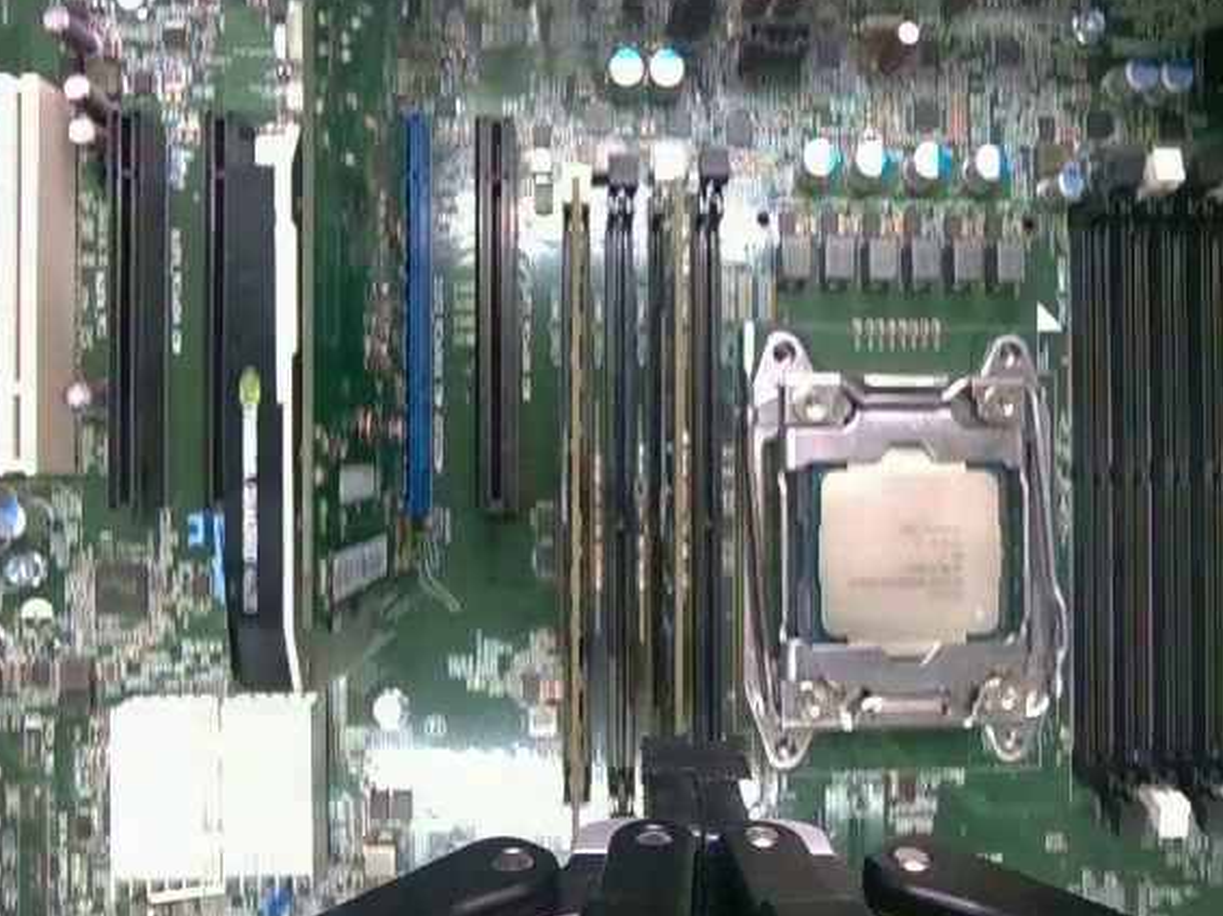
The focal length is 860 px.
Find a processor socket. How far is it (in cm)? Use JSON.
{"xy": [910, 547], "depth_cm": 19.9}
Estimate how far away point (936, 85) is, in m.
0.208
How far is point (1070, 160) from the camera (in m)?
0.210
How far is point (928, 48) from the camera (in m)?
0.208
